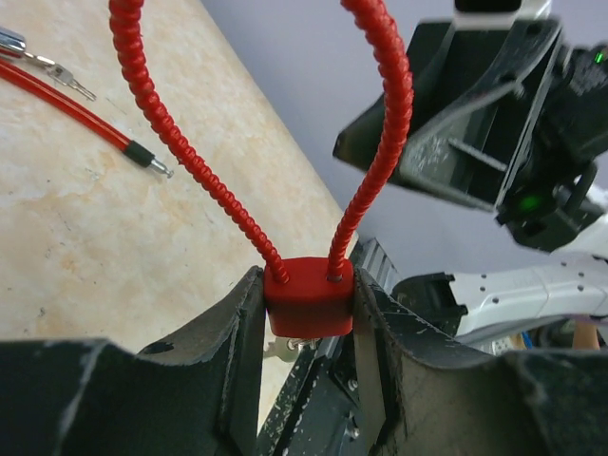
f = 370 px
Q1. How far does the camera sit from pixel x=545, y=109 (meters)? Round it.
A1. It's roughly 0.25 meters from the lens.

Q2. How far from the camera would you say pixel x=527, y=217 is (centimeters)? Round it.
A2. It's about 29 centimeters away.

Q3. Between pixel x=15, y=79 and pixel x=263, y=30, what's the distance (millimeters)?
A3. Around 517 millimeters.

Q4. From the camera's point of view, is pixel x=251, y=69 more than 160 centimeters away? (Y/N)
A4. N

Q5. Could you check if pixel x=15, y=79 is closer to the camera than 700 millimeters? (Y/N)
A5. Y

